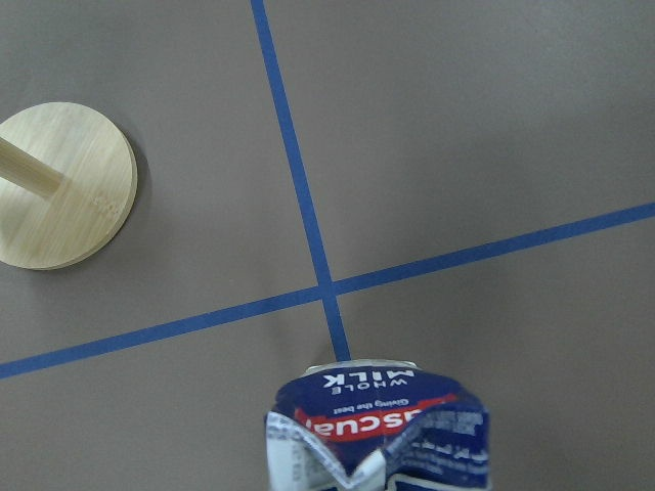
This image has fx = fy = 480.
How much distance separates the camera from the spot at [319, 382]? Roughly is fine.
roughly 20cm
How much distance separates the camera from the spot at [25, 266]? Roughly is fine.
roughly 33cm
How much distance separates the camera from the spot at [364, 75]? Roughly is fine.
roughly 36cm
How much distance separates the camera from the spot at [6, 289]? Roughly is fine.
roughly 34cm
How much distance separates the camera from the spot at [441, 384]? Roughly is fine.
roughly 18cm
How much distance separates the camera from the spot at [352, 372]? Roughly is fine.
roughly 20cm
